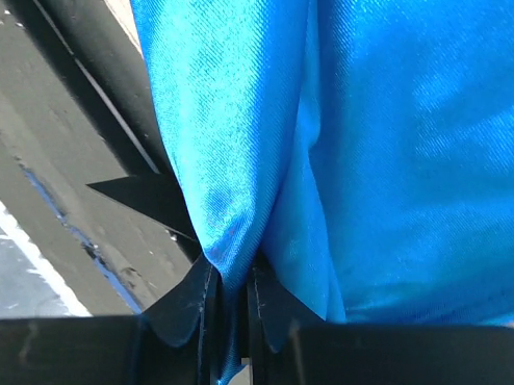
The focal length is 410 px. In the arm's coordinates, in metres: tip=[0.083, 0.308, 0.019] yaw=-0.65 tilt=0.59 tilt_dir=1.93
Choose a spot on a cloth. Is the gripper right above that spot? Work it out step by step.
Cloth: at (367, 120)
Going straight down, the gripper lands at: (244, 252)
Gap right in the image ≈ 0.038 m
Gap up in the image ≈ 0.060 m
Image right, in the arm's axes = (cos(yaw), sin(yaw)) = (cos(-0.65), sin(-0.65)) = (0.796, -0.605)
Image up, in the arm's axes = (-sin(yaw), cos(yaw)) = (0.605, 0.796)
Move = gap right * image right + gap up * image up = 0.038 * (0.796, -0.605) + 0.060 * (0.605, 0.796) = (0.067, 0.025) m
New position = tip + move = (0.083, 0.308) + (0.067, 0.025) = (0.150, 0.333) m
Length of the move = sqrt(0.067^2 + 0.025^2) = 0.072 m
Lined up (within 0.02 m)? 0.072 >= 0.02, so no
